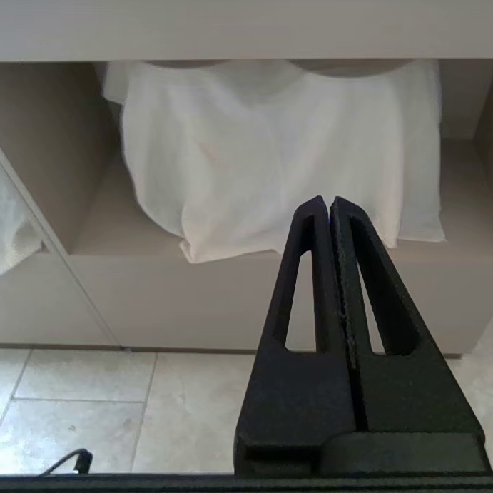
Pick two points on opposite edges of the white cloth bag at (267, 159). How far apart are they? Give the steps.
Physical size ≈ 53.3 cm
Edges: (126, 163), (439, 156)
Size in the image = √((439 − 126)² + (163 − 156)²) = 313 px
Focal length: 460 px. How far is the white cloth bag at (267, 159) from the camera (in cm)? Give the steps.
Distance = focal length × physical size ÷ size in the image = 460 × 53.3 ÷ 313 = 78.3 cm
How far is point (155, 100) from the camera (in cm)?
70.5
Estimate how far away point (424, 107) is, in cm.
72.3
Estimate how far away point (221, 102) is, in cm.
70.6
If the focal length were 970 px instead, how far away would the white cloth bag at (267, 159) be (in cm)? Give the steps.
Distance = focal length × physical size ÷ size in the image = 970 × 53.3 ÷ 313 = 165.2 cm
